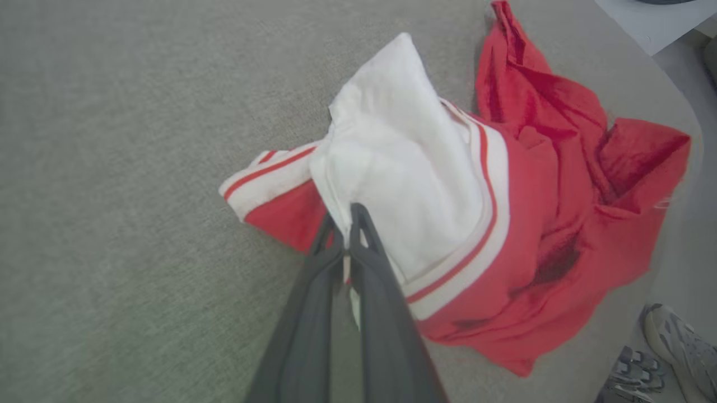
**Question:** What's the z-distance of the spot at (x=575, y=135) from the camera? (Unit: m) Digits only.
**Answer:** 0.184

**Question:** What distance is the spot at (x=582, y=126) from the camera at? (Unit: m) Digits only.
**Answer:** 0.193

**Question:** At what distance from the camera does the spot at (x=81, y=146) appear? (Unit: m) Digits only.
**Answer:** 0.138

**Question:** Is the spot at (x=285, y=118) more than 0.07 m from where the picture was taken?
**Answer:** yes

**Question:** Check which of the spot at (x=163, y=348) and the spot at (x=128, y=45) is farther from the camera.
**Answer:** spot at (x=128, y=45)

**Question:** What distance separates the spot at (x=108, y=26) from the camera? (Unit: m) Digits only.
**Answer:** 0.172

